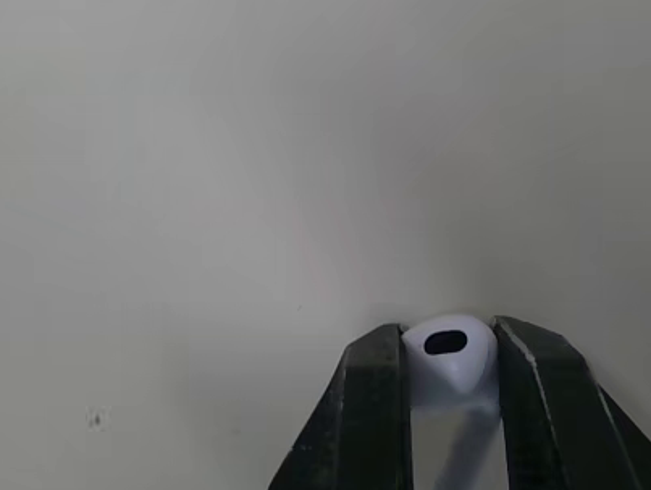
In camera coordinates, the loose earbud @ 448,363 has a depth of 8.9 cm.
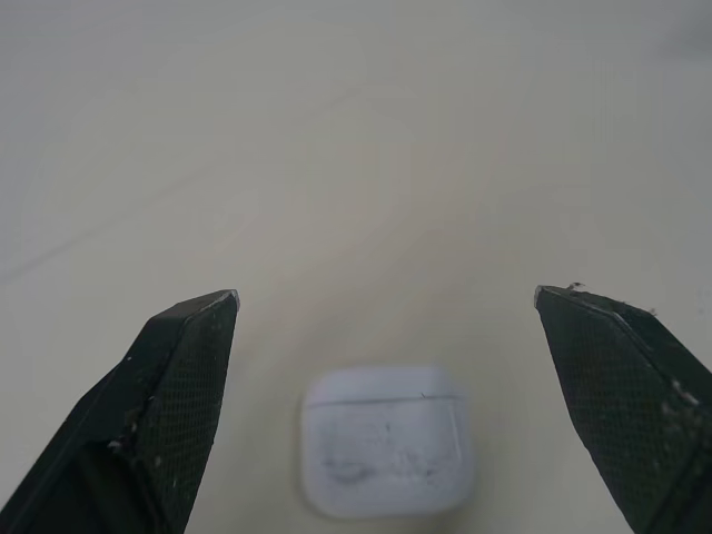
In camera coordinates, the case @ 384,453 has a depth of 13.4 cm.
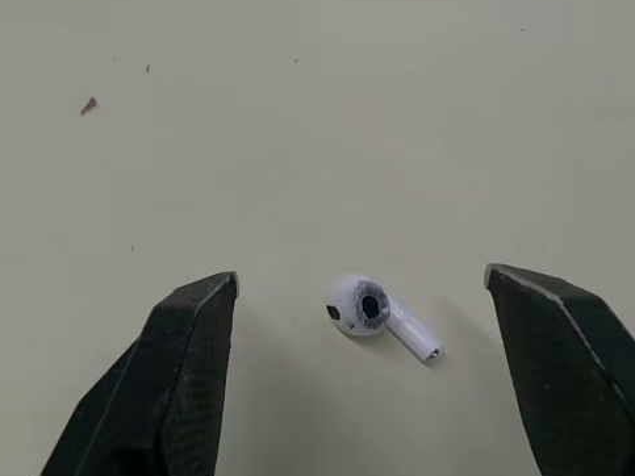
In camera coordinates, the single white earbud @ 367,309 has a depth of 13.3 cm.
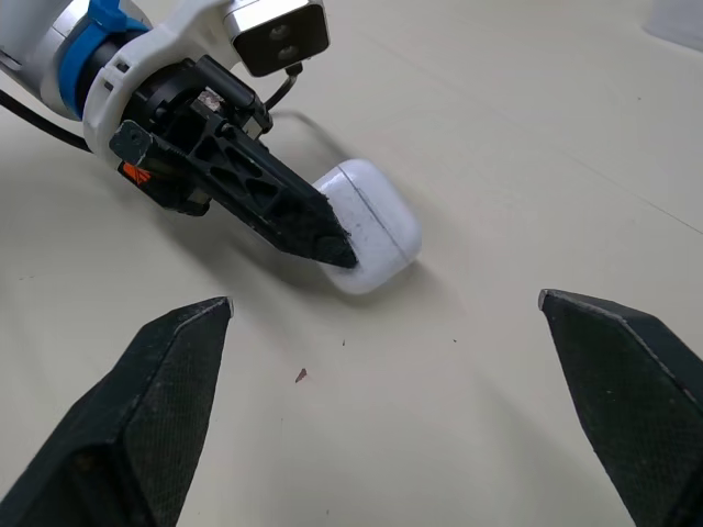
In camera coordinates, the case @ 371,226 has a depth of 19.1 cm.
